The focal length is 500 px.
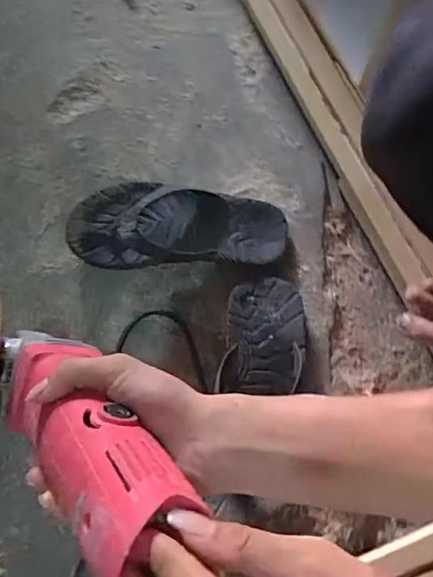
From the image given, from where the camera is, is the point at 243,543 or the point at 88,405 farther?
the point at 88,405

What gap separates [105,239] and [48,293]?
3.84 inches

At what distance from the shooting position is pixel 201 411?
0.295 metres

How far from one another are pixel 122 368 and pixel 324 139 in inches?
18.14

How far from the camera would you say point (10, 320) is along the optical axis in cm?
60.3

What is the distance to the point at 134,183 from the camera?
0.637 meters

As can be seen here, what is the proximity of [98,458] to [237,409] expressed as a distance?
0.085m

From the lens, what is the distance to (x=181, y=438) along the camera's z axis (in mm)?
290

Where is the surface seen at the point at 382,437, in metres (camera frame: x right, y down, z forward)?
(0.094, 0.084, 0.290)

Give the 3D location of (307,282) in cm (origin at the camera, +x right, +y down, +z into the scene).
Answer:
(11.1, -0.7, 60.8)

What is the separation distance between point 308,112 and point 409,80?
17.76 inches

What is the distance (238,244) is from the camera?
60.2 centimetres

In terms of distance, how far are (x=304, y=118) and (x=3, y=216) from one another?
419mm

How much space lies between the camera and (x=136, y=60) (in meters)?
0.693

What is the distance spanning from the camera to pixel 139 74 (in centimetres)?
68.9

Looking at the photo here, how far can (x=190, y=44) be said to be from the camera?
70.2 cm

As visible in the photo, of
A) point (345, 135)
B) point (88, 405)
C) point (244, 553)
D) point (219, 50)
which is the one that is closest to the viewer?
point (244, 553)

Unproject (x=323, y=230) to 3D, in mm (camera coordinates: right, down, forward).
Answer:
(134, -74, 629)

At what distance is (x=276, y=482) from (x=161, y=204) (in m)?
0.391

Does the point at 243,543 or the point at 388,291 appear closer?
the point at 243,543

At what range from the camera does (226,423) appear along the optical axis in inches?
11.52

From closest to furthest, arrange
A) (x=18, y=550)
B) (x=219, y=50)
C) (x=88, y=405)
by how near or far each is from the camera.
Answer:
(x=88, y=405), (x=18, y=550), (x=219, y=50)

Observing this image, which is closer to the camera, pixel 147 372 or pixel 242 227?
pixel 147 372
